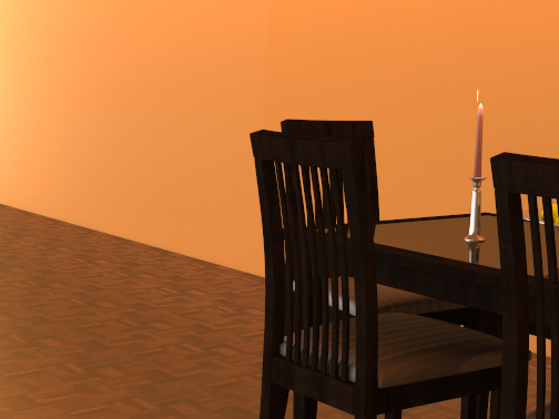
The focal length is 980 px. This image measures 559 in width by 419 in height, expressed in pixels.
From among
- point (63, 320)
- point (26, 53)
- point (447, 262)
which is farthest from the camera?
point (26, 53)

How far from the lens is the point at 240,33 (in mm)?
4691

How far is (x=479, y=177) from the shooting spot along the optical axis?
2.02 metres

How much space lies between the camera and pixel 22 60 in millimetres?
6658

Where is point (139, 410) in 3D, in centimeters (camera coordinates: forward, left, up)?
(273, 37, -54)

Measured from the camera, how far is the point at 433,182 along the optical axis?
373cm

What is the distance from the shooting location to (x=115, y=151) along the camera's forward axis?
5696 millimetres

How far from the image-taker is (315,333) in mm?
1786

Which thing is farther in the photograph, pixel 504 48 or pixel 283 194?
pixel 504 48

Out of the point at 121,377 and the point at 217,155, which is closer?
the point at 121,377

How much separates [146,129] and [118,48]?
564mm

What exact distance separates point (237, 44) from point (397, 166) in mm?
1230

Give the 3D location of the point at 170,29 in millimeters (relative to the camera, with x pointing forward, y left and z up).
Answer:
(5184, 574, 949)

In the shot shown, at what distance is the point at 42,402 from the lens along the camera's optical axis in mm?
2781

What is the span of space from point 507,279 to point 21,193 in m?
5.72

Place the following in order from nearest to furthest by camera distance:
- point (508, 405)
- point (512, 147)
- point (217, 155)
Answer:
point (508, 405) → point (512, 147) → point (217, 155)

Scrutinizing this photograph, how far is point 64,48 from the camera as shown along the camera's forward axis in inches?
243

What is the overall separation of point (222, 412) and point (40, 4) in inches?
172

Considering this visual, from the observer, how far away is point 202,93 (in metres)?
4.97

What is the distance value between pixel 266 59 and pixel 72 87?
1.97 meters

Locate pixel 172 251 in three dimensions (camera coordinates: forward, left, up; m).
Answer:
(5.25, 0.56, -0.21)

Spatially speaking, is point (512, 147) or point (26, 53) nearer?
point (512, 147)

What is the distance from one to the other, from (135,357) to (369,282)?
1729mm
